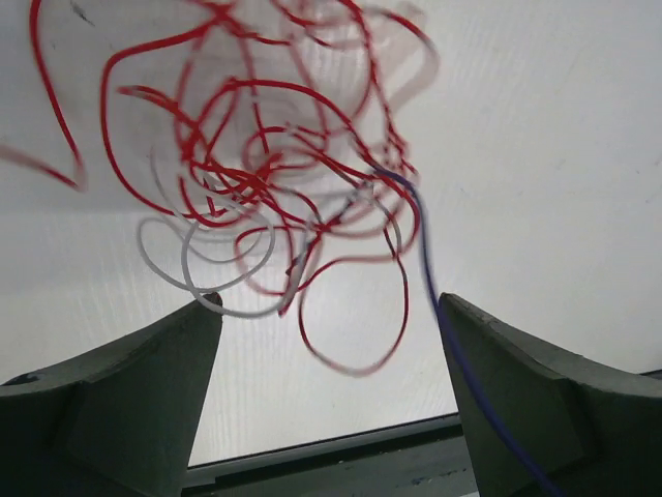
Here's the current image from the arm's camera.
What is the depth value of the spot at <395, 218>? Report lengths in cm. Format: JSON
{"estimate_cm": 20.8}
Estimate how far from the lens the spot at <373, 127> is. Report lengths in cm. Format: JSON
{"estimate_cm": 17.5}
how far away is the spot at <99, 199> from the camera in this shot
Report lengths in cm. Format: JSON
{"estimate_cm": 15.7}
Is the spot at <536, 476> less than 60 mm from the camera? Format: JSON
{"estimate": false}
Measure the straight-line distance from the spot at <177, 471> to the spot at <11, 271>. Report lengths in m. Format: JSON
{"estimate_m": 0.117}
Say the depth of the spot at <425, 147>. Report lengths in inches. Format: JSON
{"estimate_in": 7.4}
